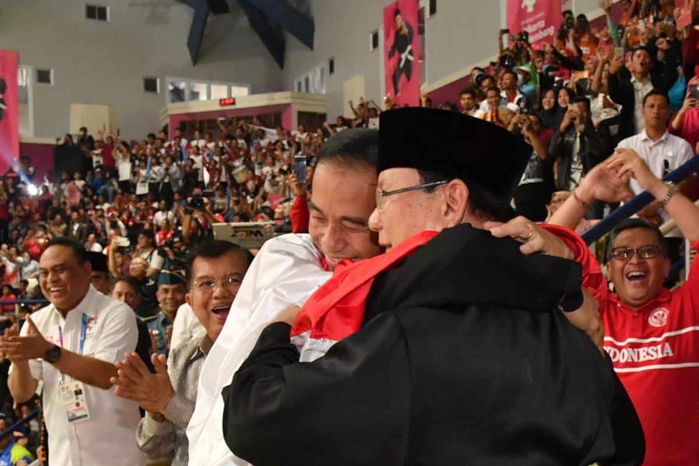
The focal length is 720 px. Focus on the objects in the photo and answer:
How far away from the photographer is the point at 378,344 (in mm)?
943

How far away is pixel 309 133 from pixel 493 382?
14.2 metres

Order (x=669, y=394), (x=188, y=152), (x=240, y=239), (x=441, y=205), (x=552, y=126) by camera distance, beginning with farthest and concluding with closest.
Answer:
1. (x=188, y=152)
2. (x=552, y=126)
3. (x=240, y=239)
4. (x=669, y=394)
5. (x=441, y=205)

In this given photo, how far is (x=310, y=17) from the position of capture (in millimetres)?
20938

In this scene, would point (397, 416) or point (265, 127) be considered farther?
point (265, 127)

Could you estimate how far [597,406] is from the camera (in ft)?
3.42

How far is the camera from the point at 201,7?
21.3 metres

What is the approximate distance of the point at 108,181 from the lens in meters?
16.6

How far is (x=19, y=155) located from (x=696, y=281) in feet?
61.8

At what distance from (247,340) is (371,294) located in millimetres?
329

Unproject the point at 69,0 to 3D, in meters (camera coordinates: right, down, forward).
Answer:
(-8.08, -6.71, 20.80)

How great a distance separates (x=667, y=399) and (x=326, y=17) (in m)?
18.9

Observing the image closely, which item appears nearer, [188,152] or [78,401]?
[78,401]

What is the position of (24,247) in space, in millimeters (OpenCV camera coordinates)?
(-6170, 282, 13688)

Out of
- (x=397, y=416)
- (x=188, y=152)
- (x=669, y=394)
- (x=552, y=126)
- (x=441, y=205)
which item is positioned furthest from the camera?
(x=188, y=152)

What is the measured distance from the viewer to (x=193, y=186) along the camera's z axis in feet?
51.0

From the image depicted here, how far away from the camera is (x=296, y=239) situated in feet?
5.03

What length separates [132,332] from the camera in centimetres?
311

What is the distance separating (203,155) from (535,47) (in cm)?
843

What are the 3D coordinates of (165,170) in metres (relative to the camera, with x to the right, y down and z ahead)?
(-4.01, -1.37, 15.73)

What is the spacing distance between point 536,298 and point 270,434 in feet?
1.35

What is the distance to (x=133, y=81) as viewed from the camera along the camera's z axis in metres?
21.4

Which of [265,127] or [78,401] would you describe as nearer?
[78,401]
